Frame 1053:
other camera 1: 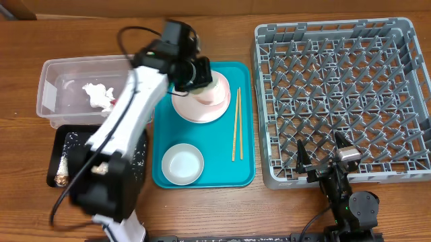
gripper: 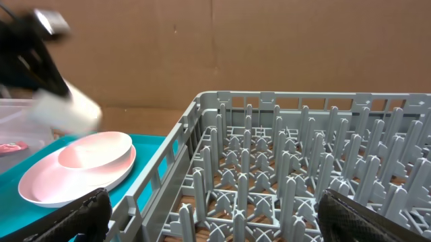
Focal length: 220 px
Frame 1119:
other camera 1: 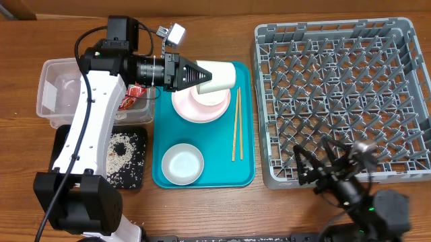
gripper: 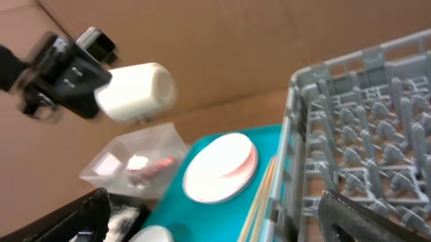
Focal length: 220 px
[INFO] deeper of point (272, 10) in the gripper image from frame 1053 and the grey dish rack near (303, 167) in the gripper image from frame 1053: point (272, 10) in the gripper image from frame 1053
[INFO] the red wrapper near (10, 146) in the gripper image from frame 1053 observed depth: 41.5 cm
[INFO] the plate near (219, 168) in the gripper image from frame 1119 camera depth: 48.5 cm
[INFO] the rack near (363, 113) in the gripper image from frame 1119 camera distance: 40.9 cm
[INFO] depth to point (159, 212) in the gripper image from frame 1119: 51.5 cm
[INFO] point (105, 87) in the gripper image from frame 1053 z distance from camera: 71.5 cm
